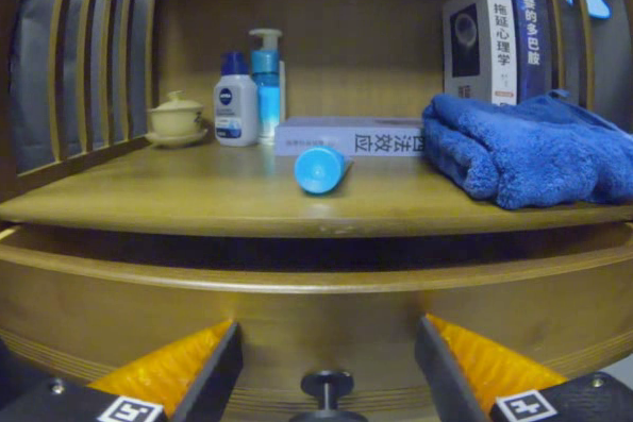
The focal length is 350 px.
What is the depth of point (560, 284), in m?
0.14
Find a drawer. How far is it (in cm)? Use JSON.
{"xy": [323, 308], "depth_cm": 13.9}
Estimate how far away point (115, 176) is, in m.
0.29
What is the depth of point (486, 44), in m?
0.34
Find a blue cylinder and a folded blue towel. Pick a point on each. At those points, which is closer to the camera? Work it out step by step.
Blue cylinder: pixel (320, 169), depth ~ 22.6 cm
Folded blue towel: pixel (540, 149), depth ~ 18.8 cm
Comparison: 18.8 < 22.6
Closer to the camera: folded blue towel
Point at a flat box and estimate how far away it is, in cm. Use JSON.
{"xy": [351, 135], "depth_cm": 36.6}
